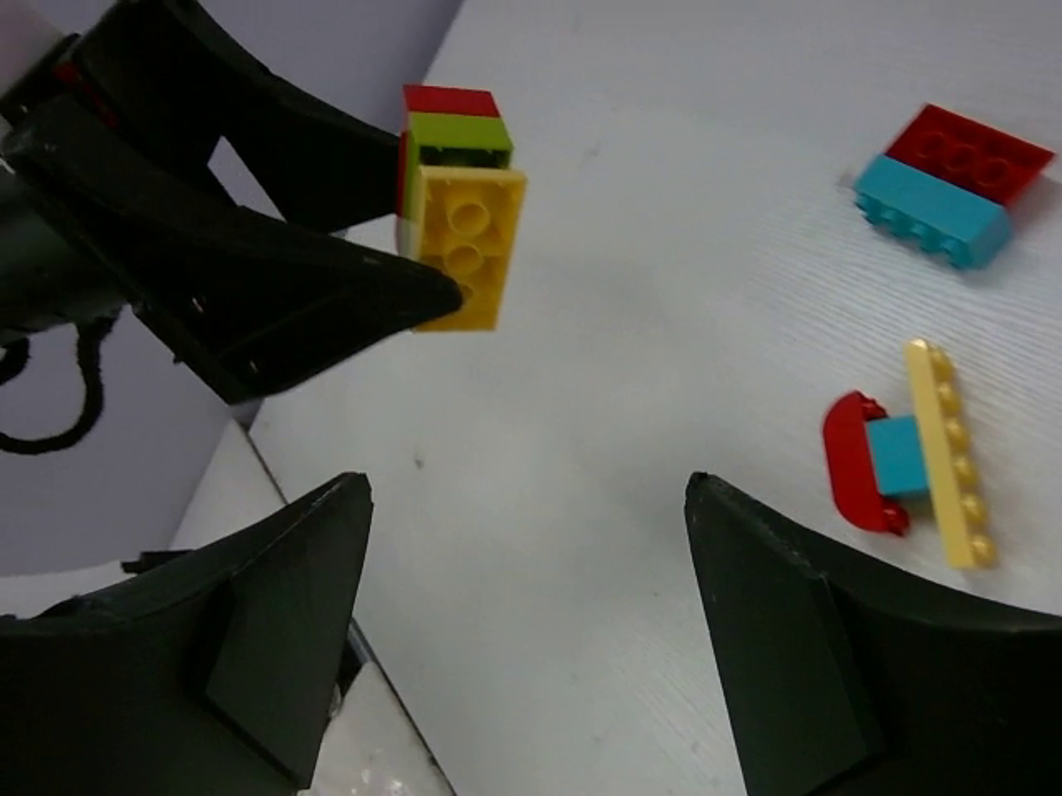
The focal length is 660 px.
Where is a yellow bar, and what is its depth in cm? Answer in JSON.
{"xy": [959, 513], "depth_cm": 25.3}
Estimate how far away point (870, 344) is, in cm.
32.0
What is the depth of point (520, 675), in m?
0.410
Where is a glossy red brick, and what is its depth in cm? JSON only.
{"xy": [946, 145], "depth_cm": 29.8}
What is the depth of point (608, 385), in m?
0.421
